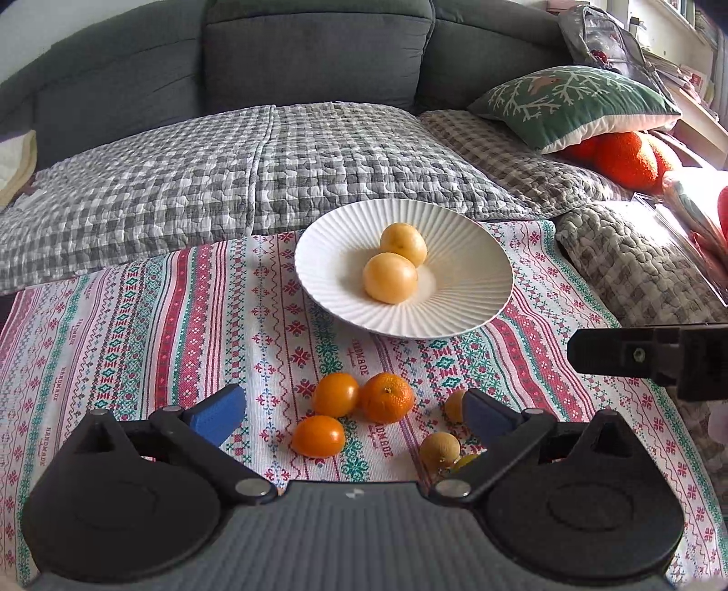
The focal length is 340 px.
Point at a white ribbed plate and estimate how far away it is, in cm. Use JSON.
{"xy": [478, 255], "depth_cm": 33.6}
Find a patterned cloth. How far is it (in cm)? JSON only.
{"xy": [137, 328], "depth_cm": 29.0}
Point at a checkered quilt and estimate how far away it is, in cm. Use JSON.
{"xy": [228, 173], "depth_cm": 38.9}
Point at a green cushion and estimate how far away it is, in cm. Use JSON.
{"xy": [573, 105], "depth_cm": 39.8}
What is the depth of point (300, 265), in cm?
30.1
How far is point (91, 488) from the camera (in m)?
0.047
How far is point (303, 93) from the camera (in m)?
0.688
